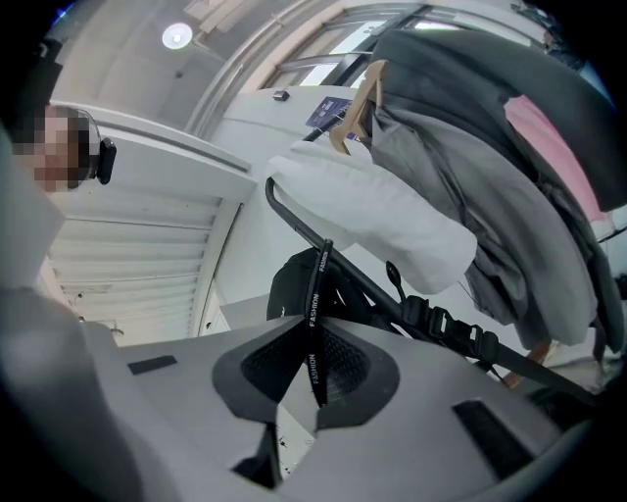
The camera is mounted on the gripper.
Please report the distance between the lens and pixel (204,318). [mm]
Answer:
1927
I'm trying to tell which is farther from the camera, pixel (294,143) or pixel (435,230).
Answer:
pixel (294,143)
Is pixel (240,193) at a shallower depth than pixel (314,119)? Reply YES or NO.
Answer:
NO
